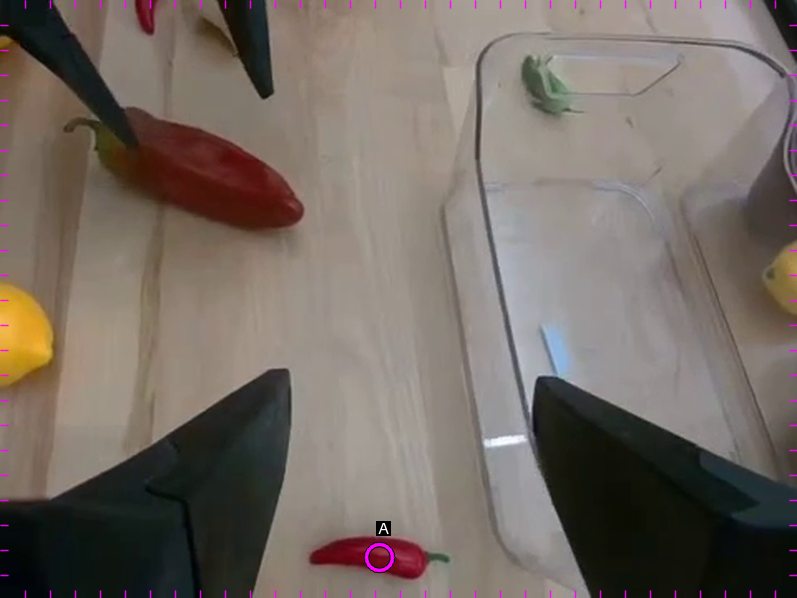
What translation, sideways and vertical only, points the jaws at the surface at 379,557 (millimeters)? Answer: Left by 6 mm, down by 142 mm
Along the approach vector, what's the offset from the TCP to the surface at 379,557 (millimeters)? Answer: About 95 mm
